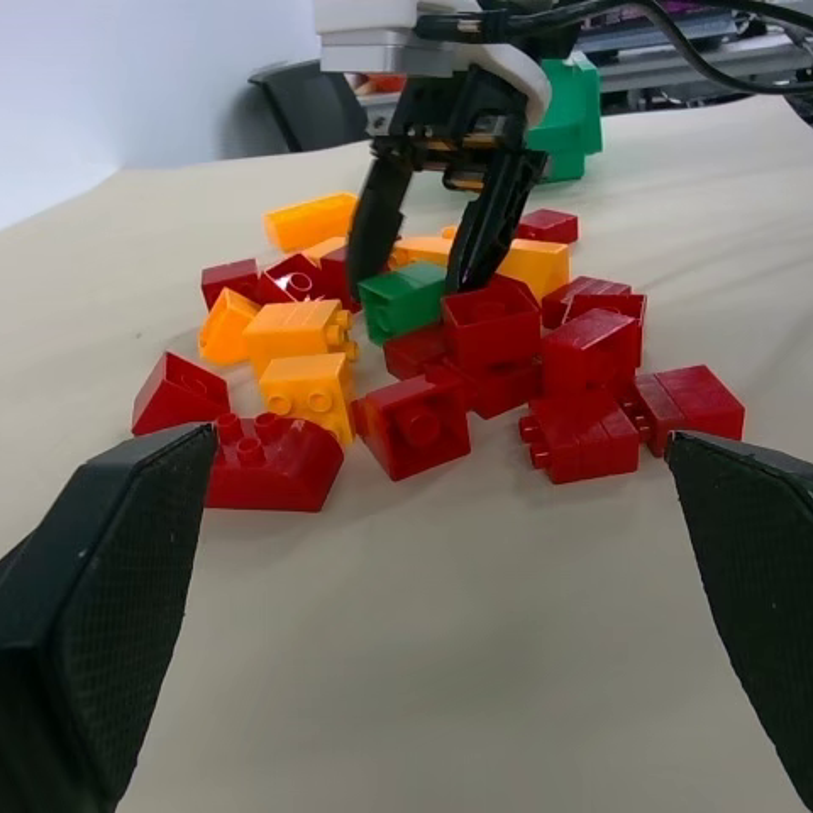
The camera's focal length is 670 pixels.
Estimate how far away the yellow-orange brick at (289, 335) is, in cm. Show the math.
Real size ≈ 4.5 cm
Edge pixels: (245, 343), (349, 326)
Apparent size = √((349 − 245)² + (343 − 326)²) = 105 px
Distance = focal length × real size ÷ apparent size = 670 × 4.5 ÷ 105 = 28.7 cm
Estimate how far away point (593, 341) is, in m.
0.229
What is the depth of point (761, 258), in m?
0.344
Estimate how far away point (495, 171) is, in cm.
27.9
